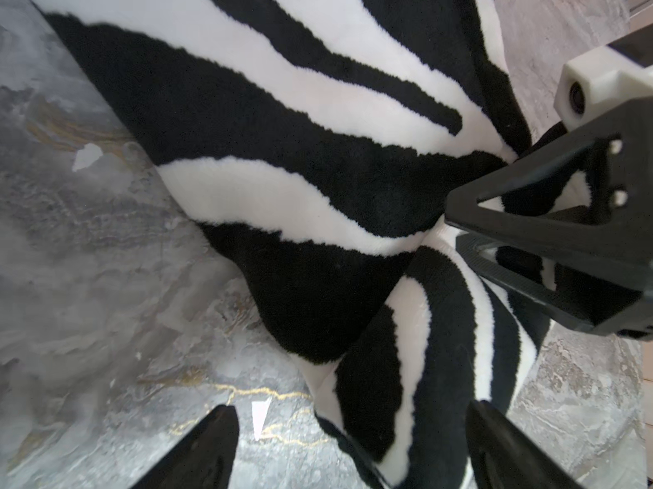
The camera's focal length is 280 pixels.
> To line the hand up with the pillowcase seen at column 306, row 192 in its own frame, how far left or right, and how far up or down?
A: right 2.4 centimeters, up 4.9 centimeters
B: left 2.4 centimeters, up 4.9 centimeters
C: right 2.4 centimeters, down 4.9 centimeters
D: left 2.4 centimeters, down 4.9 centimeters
B
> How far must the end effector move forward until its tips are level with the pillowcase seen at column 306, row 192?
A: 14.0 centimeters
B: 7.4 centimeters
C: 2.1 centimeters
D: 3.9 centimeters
B
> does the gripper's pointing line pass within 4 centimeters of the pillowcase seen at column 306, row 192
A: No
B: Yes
A
